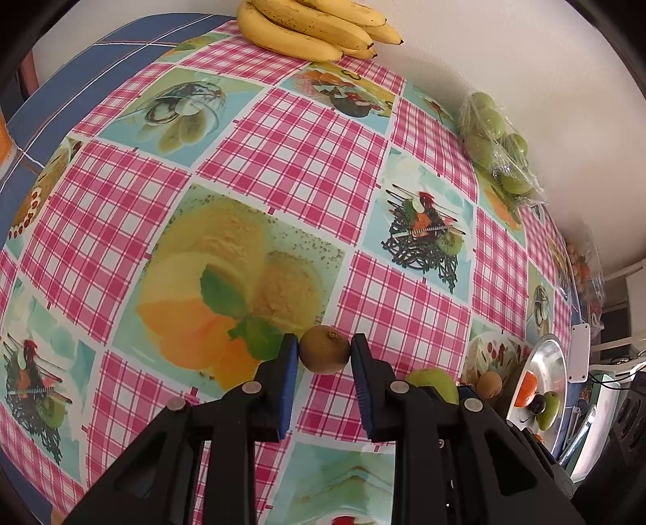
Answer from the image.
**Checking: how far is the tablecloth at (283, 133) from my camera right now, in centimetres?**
17.2

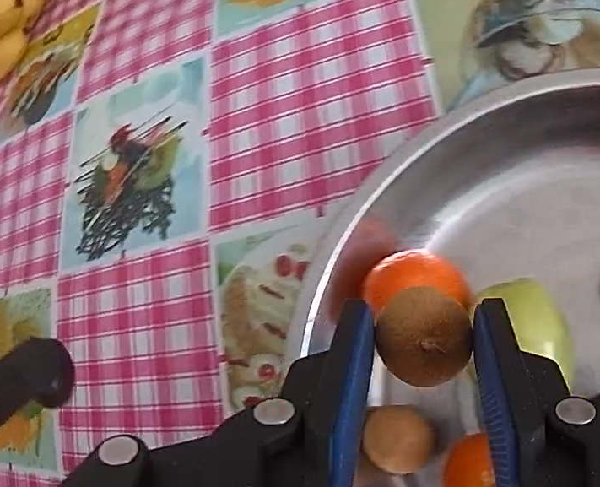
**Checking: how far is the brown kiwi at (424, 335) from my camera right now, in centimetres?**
11.9

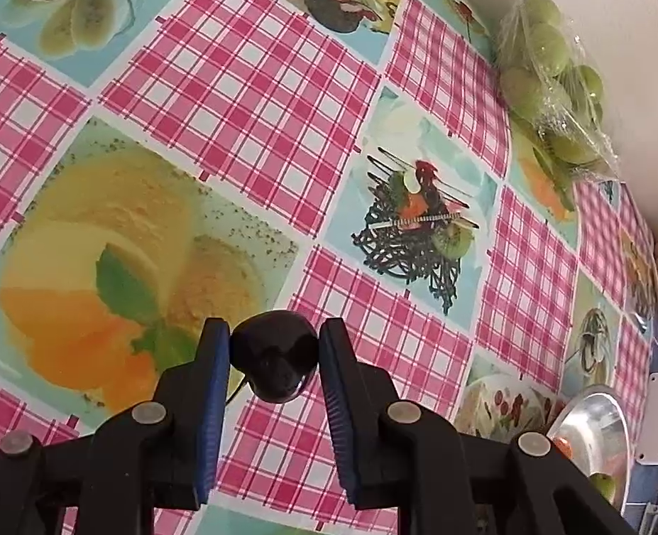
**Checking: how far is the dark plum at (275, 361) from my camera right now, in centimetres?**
11.8

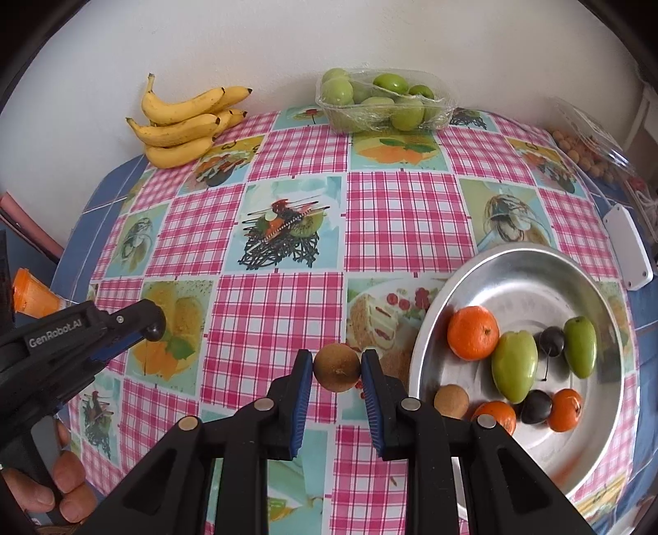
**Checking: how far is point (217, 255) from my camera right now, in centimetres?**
24.4

